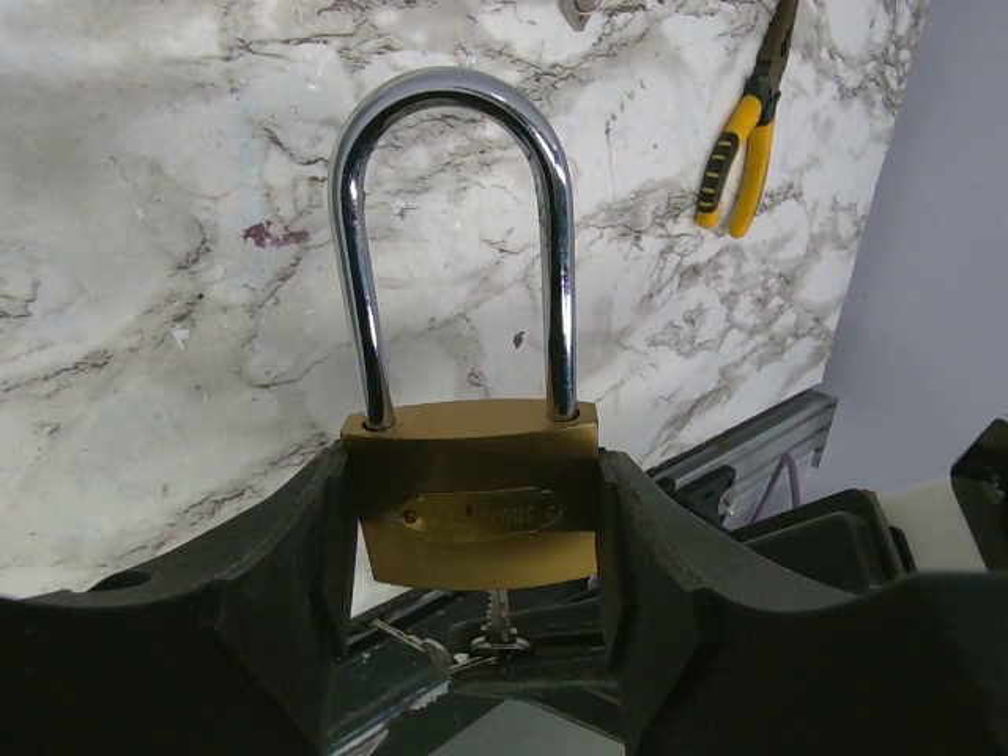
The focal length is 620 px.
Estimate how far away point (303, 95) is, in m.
0.224
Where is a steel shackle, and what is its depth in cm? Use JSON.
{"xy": [432, 87], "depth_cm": 10.9}
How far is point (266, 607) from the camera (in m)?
0.081
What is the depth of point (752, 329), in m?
0.523
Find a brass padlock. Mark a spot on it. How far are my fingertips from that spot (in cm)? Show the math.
Where the fingertips would meet: pixel (481, 464), depth ≈ 14.9 cm
Brass padlock: pixel (474, 492), depth ≈ 13.8 cm
Forward = object depth - fingertip depth = 13.8 - 14.9 = -1.1 cm
Right of the fingertips ≈ -0.1 cm
Down from the fingertips ≈ 0.5 cm
Straight-line distance = √(forward² + right² + down²) = √((-1.1)² + (-0.1)² + 0.5²) = 1.2 cm
